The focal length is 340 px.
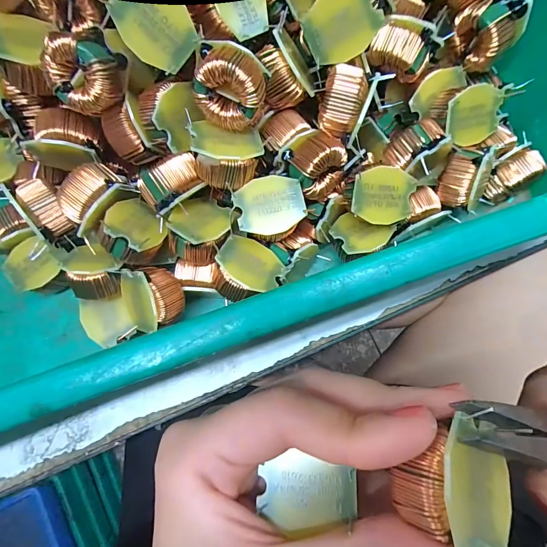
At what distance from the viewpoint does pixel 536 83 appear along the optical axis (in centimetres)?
16.6

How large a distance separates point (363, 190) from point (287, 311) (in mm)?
73

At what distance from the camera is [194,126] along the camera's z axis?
14.3cm

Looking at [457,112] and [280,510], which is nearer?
[280,510]

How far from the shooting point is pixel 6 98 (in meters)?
0.15

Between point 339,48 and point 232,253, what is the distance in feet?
0.32

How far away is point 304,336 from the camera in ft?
0.62

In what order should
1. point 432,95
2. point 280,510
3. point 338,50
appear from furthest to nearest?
point 432,95 > point 338,50 > point 280,510

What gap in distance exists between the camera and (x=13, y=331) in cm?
19.0

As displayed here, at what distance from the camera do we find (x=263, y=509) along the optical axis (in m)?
0.10

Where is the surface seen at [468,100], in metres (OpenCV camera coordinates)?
(0.089, -0.079, 0.155)

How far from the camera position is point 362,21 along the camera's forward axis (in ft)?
0.45

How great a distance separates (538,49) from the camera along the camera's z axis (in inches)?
6.30

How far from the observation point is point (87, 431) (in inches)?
7.22

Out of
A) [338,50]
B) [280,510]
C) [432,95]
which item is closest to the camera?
[280,510]

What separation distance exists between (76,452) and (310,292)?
6.42 inches

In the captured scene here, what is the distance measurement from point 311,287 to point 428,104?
0.13 metres

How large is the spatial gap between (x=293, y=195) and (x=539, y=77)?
13.5cm

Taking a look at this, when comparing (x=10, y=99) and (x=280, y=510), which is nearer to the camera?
(x=280, y=510)

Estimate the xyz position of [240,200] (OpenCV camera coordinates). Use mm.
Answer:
(-14, -32, 149)

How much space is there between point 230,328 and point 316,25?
126mm

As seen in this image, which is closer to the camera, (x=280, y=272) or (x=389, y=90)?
(x=280, y=272)

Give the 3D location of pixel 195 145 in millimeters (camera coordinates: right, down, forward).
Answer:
(-31, -52, 137)
